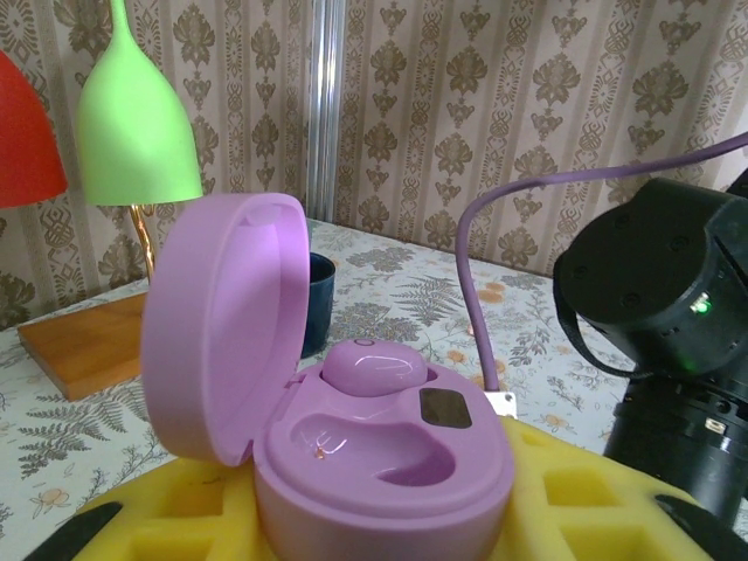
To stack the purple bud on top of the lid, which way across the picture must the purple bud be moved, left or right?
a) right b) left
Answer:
b
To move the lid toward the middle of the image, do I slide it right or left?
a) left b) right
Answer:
b
